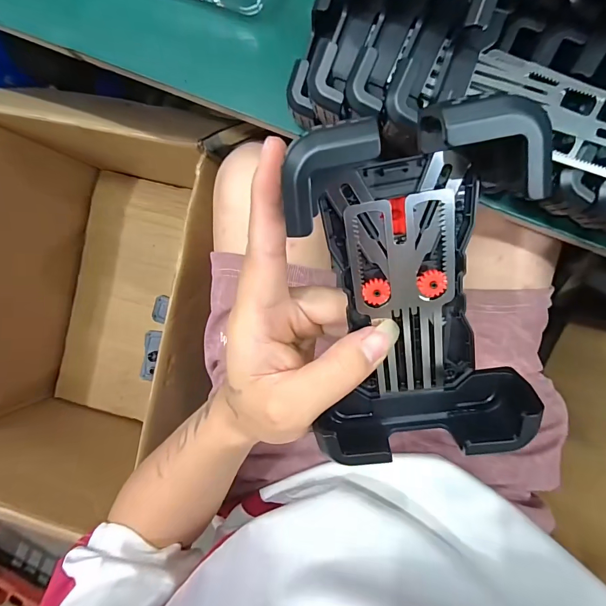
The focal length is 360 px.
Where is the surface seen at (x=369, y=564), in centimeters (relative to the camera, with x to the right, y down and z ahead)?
(5.0, 19.4, 27.0)

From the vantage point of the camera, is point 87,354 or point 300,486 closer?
point 300,486

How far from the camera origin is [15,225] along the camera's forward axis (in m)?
0.66

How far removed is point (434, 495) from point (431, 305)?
0.24 m

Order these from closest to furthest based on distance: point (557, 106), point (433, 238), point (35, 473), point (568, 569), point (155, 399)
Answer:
point (433, 238) → point (557, 106) → point (568, 569) → point (155, 399) → point (35, 473)

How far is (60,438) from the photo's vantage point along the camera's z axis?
0.87 meters

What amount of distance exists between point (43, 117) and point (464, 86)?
536 millimetres

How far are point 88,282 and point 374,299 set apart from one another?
0.85m

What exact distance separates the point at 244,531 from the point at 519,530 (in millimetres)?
207

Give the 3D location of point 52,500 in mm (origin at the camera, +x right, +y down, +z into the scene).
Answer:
(-603, 475, 854)

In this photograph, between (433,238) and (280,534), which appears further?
(280,534)

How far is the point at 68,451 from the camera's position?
2.911ft

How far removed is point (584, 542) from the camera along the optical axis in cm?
47.2

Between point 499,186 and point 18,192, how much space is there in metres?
0.79

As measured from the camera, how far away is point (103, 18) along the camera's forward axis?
0.929 ft

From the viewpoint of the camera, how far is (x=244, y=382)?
16.5cm

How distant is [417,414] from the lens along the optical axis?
18.4 centimetres

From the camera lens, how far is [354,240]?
14.7 centimetres

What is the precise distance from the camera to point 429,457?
339mm

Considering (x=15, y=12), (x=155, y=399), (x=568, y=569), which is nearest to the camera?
(x=568, y=569)

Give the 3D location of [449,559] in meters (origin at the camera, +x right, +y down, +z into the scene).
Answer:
(0.106, 0.186, 0.264)

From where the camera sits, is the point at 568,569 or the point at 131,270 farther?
the point at 131,270

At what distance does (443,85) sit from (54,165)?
785 mm
